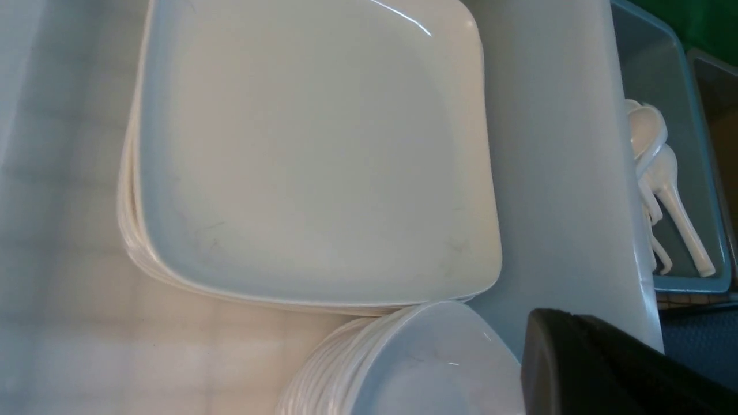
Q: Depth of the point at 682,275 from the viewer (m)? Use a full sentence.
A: Measured from the camera, the point at 682,275 is 0.532 m away.
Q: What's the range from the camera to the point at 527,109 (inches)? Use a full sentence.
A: The point at 527,109 appears at a camera distance of 16.6 in.
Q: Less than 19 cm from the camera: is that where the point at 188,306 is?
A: Nope
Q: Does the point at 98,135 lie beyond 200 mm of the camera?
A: Yep
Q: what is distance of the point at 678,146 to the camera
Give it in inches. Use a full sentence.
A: From the lens, the point at 678,146 is about 22.2 in away.
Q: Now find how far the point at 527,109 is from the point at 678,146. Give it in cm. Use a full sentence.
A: A straight line from the point at 678,146 to the point at 527,109 would be 25.0 cm long.
